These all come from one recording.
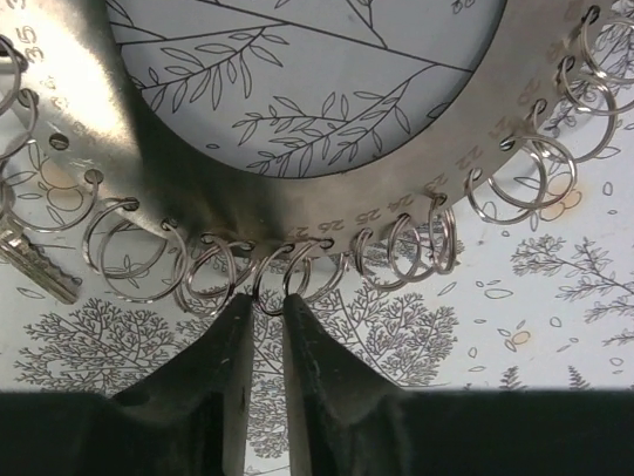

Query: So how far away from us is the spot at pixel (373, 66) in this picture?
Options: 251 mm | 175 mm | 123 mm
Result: 123 mm
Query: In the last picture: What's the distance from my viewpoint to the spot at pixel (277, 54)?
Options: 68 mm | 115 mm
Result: 115 mm
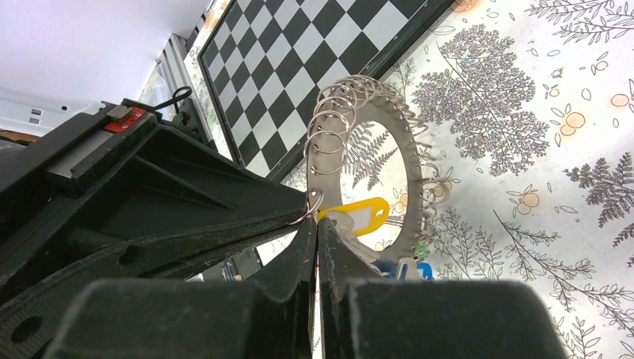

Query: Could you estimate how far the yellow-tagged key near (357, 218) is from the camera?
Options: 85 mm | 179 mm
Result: 179 mm
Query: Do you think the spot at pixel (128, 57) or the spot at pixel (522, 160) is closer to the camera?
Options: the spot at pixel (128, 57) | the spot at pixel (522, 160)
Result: the spot at pixel (522, 160)
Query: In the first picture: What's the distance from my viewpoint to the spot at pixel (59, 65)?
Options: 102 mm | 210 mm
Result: 102 mm
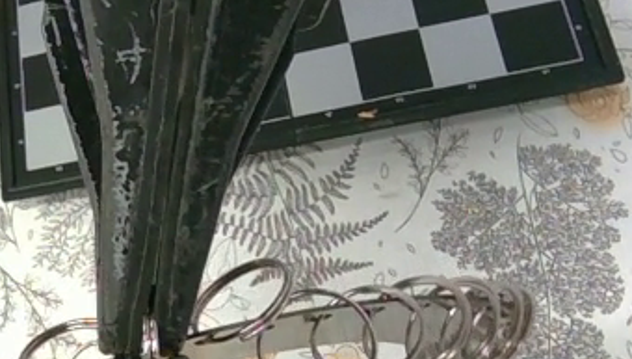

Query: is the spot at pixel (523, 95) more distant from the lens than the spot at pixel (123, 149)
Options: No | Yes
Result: Yes
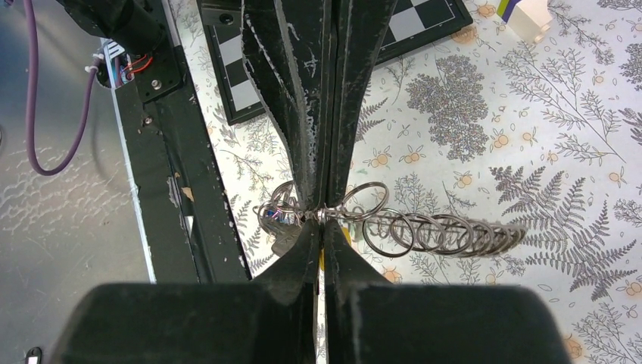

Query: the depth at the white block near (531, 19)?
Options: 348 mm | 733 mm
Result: 348 mm
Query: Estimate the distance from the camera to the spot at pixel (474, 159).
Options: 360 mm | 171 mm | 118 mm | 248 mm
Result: 360 mm
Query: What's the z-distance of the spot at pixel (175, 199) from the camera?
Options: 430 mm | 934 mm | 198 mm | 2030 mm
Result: 430 mm
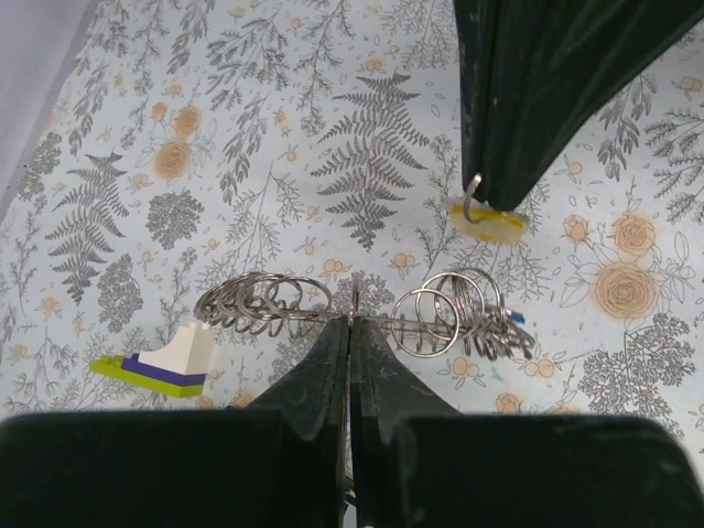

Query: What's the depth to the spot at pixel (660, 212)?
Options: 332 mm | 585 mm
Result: 332 mm
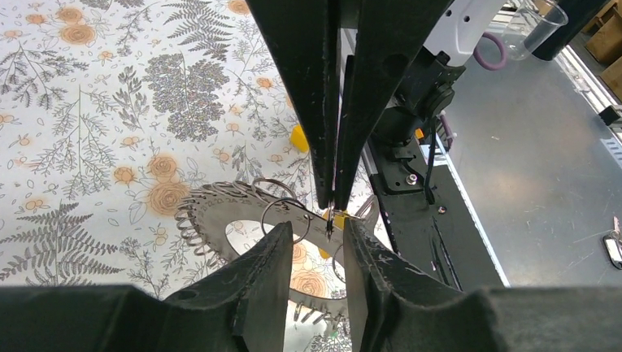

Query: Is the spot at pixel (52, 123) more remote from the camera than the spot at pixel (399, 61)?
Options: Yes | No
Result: Yes
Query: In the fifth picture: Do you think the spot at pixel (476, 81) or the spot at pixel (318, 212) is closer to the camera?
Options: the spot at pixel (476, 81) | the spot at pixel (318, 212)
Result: the spot at pixel (476, 81)
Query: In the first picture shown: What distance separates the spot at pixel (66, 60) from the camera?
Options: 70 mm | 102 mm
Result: 102 mm
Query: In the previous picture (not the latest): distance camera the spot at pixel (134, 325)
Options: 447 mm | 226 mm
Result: 447 mm
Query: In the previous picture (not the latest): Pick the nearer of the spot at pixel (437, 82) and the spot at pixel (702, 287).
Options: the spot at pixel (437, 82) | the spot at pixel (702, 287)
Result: the spot at pixel (702, 287)
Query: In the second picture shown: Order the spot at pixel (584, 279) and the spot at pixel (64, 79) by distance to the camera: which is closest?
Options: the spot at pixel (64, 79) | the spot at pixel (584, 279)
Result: the spot at pixel (584, 279)
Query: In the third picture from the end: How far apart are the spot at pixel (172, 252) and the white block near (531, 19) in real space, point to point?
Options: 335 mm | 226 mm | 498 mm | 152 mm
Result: 498 mm
